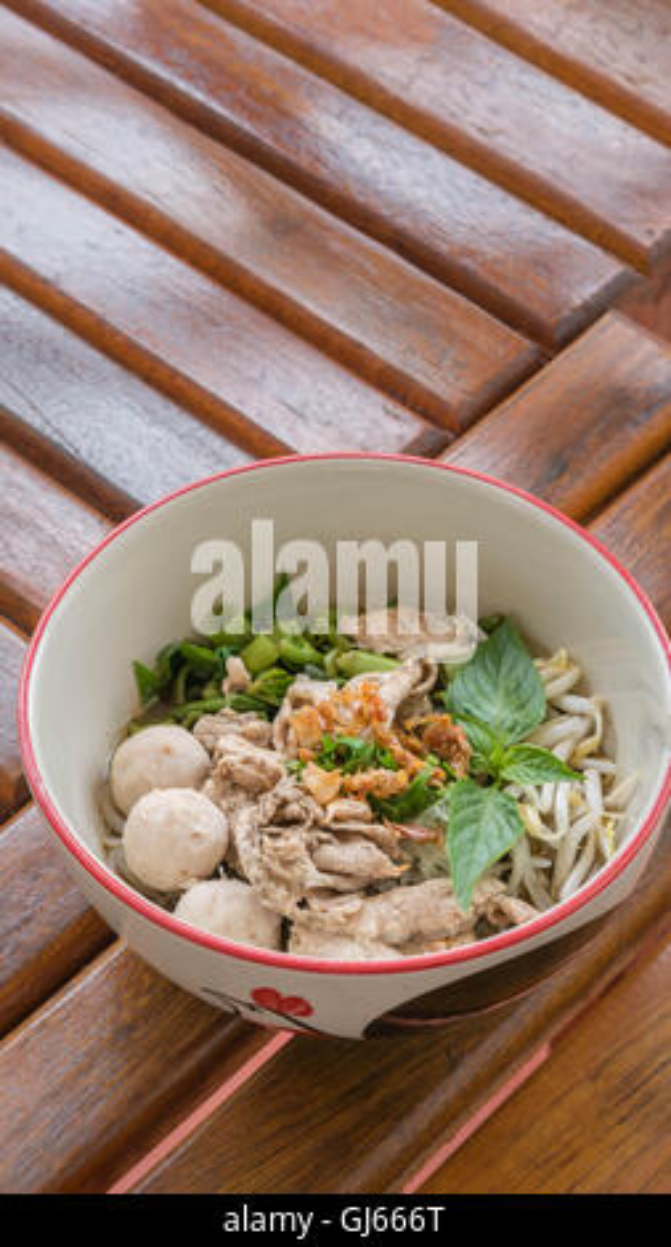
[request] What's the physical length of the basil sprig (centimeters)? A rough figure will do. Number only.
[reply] 8
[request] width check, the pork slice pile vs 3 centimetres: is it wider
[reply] Yes.
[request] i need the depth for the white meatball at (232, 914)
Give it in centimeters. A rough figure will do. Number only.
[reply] 57
